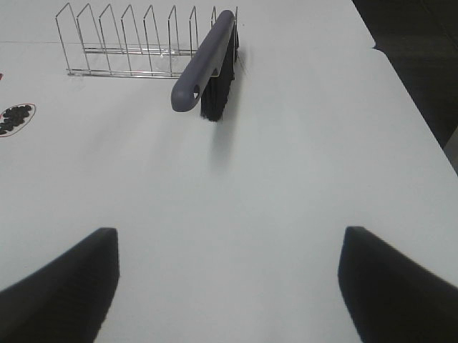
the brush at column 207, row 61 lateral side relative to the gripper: left
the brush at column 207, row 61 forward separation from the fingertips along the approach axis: 366 mm
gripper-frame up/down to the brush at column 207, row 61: 26 mm up
